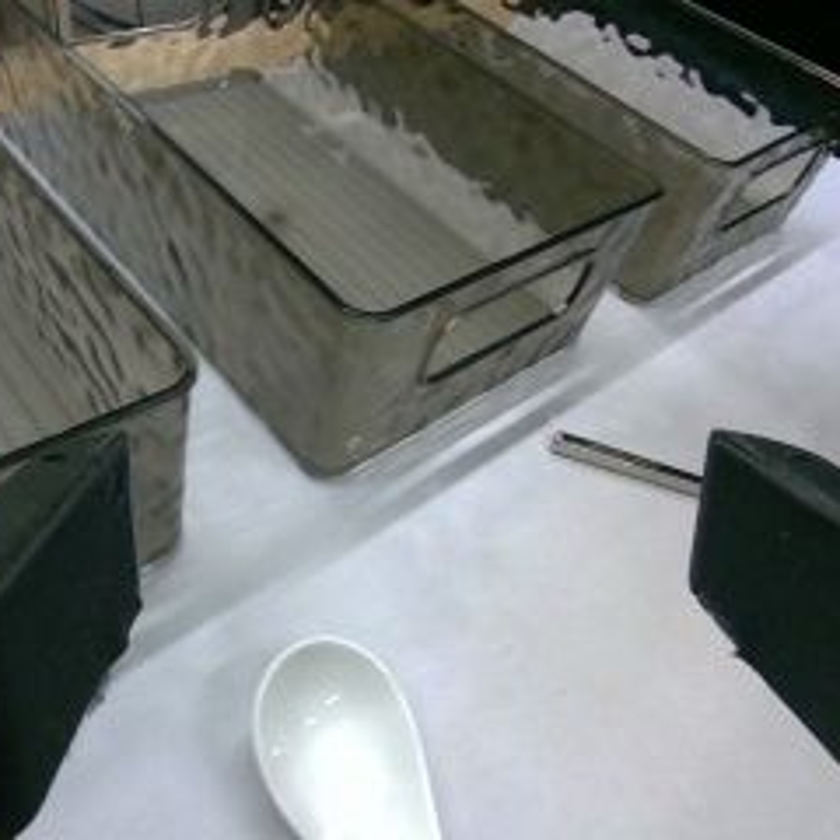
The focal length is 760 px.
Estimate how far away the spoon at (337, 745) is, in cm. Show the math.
Actual size ≈ 4.1 cm
Edges: (261, 761), (415, 730)
Size in the image = sqrt((415 - 261)^2 + (761 - 730)^2) = 157 px
Distance from the camera = focal length * actual size / size in the image = 760 * 4.1 / 157 = 19.8 cm
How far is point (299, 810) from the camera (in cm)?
19.1
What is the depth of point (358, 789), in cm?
19.7
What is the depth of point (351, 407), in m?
0.231
